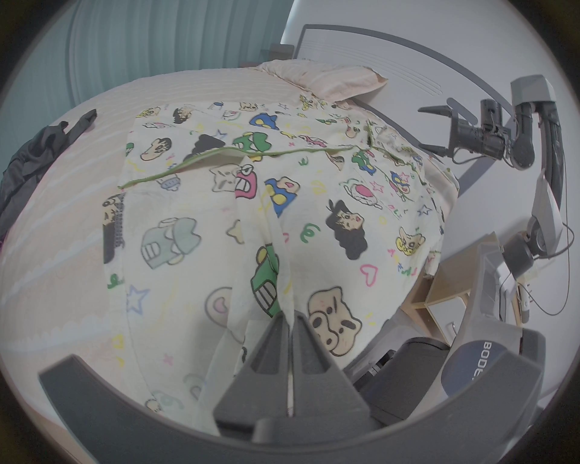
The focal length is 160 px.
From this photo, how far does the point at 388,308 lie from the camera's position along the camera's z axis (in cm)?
11.3

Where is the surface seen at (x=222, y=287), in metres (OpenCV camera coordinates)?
(-0.041, 0.034, 0.089)

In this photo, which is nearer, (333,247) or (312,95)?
(333,247)

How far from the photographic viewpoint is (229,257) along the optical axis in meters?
0.100

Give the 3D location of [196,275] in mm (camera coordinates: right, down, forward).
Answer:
(-59, 27, 89)

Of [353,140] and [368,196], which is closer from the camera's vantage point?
[368,196]

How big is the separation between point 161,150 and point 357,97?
992mm

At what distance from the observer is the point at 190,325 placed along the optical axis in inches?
2.87

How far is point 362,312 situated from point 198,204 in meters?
0.156

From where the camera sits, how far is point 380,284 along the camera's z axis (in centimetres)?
12.3

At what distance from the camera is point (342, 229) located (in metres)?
0.143

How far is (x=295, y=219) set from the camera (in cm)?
13.2

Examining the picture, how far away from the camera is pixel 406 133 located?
1.824ft

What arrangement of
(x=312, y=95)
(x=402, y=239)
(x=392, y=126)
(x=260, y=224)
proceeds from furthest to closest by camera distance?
(x=392, y=126) > (x=312, y=95) > (x=402, y=239) > (x=260, y=224)

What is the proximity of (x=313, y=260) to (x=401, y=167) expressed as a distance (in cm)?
28.7

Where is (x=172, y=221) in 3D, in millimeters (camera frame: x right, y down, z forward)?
(-89, -8, 103)

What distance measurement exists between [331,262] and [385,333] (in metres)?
0.299

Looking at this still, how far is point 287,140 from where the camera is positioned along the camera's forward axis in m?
0.187

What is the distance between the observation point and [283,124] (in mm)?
221

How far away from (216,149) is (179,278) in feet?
0.406

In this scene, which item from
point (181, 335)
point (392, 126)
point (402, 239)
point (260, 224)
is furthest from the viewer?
point (392, 126)

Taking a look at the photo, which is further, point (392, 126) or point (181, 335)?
point (392, 126)
